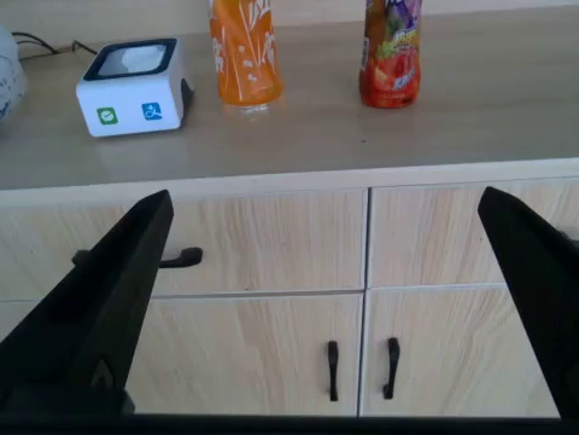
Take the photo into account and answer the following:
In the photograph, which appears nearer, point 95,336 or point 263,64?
point 95,336

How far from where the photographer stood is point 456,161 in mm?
311

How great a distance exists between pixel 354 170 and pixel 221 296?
0.204 m

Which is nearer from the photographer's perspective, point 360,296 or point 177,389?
point 360,296

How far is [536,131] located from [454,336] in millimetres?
267

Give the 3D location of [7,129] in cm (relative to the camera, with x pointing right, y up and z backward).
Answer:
(-28.7, 8.9, -40.8)

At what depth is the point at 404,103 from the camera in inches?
14.98

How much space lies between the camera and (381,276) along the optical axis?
0.397m

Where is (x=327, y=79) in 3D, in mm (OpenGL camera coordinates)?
(43, 154, -438)

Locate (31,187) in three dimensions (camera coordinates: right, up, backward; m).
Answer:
(-0.211, 0.024, -0.328)

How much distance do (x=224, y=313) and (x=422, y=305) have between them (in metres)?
0.221

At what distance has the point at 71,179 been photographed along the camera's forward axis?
13.05 inches

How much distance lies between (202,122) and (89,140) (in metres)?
0.107

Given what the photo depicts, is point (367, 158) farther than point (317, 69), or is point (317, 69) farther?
point (317, 69)

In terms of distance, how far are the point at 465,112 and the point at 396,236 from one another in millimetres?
133

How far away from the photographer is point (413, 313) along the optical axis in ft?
1.461

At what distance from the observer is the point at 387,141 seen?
339 millimetres

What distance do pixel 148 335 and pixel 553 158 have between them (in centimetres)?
45.8

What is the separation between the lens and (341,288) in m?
0.410

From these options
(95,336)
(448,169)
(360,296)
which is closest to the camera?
(95,336)

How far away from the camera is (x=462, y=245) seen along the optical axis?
1.225ft

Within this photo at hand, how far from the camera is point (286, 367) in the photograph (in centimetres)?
53.1

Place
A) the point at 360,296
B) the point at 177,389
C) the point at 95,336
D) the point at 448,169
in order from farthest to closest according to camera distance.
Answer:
the point at 177,389
the point at 360,296
the point at 448,169
the point at 95,336
